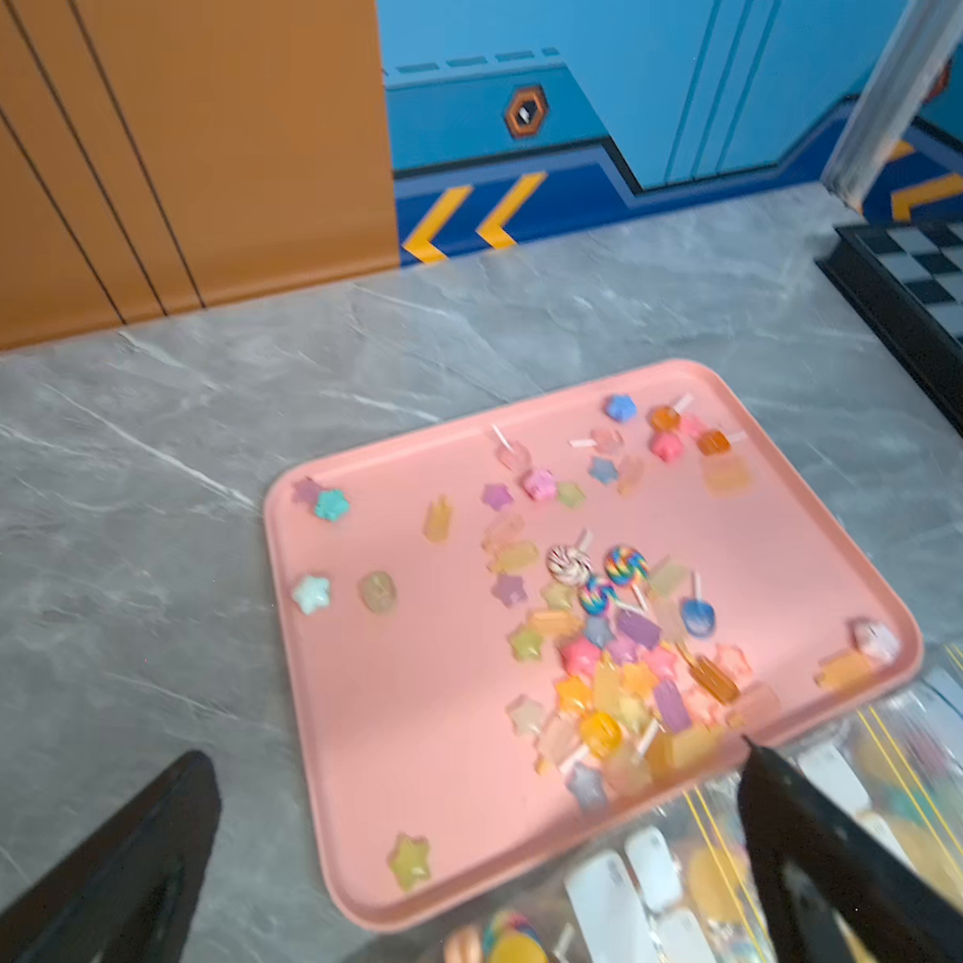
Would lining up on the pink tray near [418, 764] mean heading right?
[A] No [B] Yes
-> A
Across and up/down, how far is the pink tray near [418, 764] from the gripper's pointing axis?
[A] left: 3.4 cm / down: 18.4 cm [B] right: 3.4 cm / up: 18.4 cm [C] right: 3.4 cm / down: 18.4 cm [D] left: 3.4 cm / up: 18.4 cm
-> A
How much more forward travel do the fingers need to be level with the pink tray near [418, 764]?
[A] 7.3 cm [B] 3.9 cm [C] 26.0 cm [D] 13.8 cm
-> D
